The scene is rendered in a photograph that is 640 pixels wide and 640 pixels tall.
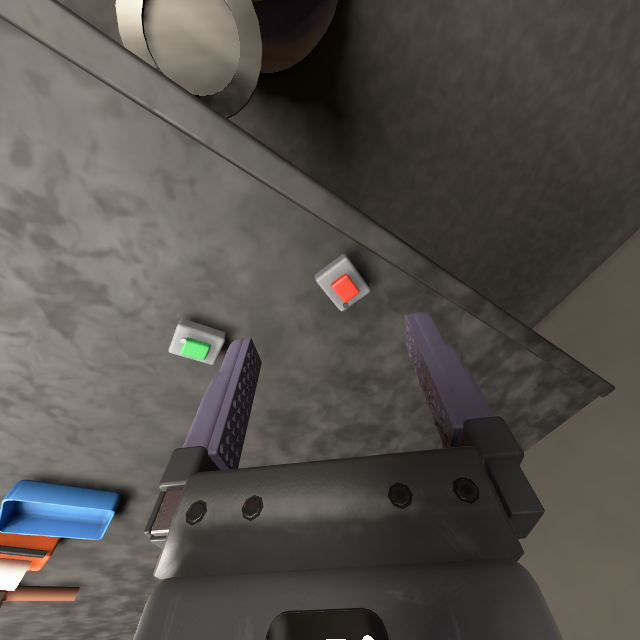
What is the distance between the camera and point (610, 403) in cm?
110.4

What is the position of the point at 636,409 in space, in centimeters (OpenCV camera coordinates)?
(117.5, 33.2, 103.9)

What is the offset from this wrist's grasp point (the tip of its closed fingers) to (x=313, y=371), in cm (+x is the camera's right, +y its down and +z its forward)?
(-1.2, 5.8, 23.4)

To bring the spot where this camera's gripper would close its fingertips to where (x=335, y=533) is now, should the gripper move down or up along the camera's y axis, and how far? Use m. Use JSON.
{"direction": "down", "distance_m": 0.032}

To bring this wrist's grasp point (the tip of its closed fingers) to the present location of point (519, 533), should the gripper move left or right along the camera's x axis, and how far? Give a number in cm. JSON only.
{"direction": "right", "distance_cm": 4.3}

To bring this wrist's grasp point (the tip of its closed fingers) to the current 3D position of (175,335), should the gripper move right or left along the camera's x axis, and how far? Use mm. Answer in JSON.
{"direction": "left", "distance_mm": 153}

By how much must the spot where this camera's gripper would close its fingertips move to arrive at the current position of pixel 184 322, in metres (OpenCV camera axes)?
(-0.145, -0.006, 0.160)

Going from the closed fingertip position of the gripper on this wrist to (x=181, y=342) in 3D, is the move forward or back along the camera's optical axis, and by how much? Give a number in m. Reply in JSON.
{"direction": "forward", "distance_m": 0.153}

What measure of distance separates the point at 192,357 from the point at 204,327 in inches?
1.45

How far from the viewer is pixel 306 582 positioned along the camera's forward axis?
0.049m

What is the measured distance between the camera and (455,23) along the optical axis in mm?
803

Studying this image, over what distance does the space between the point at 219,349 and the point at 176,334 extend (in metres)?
0.045

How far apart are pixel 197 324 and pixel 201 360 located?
42 millimetres

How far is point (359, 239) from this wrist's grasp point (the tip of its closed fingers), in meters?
0.176

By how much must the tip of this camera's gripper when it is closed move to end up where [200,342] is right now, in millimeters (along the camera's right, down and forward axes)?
(-129, 14, 163)

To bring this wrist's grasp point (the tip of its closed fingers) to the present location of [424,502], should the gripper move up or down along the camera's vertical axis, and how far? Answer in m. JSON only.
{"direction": "down", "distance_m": 0.027}

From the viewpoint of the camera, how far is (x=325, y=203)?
25.5cm

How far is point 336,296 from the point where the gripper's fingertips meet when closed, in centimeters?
16.8

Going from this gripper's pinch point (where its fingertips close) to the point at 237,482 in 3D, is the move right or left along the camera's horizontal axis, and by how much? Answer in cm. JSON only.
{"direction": "left", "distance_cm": 2.3}

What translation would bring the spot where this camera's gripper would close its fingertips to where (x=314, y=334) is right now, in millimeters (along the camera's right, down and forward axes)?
(-11, 8, 204)
